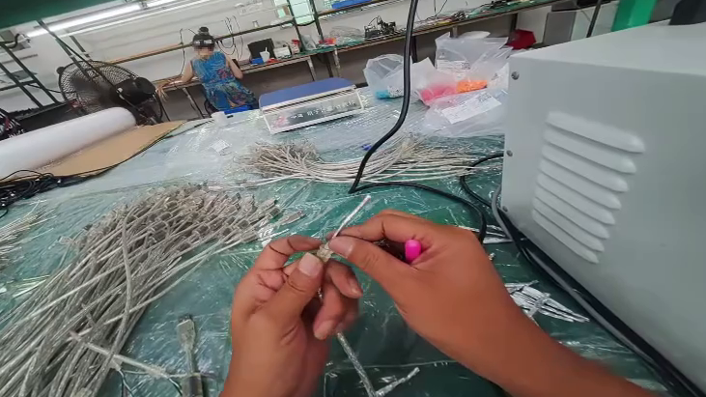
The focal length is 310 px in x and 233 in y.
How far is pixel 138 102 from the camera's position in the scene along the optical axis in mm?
1321

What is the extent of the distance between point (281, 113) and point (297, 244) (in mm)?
697

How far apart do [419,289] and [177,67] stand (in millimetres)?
3259

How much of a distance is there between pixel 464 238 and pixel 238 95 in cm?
273.7

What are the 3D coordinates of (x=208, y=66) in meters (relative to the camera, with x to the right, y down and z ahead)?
(-1.137, -1.391, 2.141)

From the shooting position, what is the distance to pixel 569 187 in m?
0.263

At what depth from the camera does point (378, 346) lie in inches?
11.66

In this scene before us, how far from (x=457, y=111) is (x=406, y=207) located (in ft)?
1.298

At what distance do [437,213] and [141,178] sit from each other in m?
0.729

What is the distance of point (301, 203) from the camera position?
0.509m

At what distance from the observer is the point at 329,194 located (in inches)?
20.64

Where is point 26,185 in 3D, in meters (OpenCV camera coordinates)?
(-0.957, -0.045, 0.766)

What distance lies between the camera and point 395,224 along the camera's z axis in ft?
0.648

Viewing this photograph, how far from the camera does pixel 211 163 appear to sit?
729mm

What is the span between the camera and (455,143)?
2.025ft

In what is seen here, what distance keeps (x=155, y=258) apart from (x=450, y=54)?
929mm

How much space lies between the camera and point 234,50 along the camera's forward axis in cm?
263.5

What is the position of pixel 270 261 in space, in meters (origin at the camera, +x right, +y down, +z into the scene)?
(-0.061, 0.059, 0.225)
